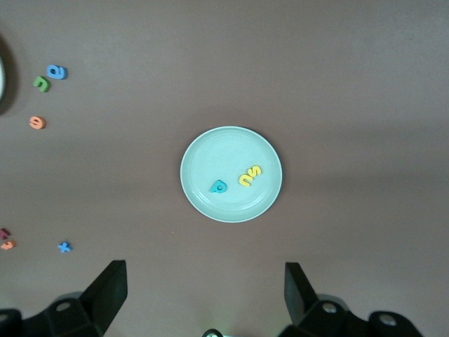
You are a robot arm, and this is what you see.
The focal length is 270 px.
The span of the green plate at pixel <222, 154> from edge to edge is 20 centimetres.
